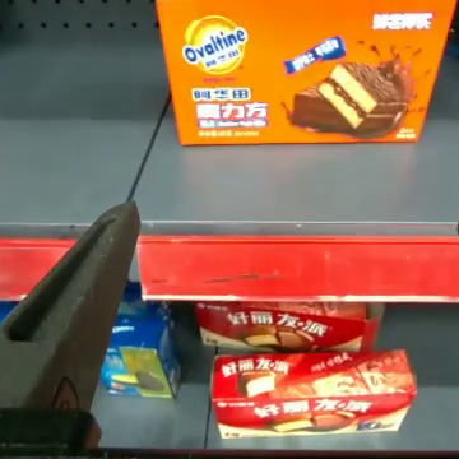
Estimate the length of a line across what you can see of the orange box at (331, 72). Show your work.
Physical span ≈ 17.9 cm
Endpoints: (167, 72), (437, 72)
Span in the image = 437 − 167 = 270 px
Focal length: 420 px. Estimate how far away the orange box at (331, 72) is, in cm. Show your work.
Distance from the camera = focal length × physical span ÷ span in the image = 420 × 17.9 ÷ 270 = 27.8 cm
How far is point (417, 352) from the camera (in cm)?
68.5
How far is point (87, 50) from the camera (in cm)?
45.0
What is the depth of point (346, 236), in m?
0.25
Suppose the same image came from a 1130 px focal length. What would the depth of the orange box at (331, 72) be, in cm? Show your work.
Distance from the camera = focal length × physical span ÷ span in the image = 1130 × 17.9 ÷ 270 = 74.9 cm
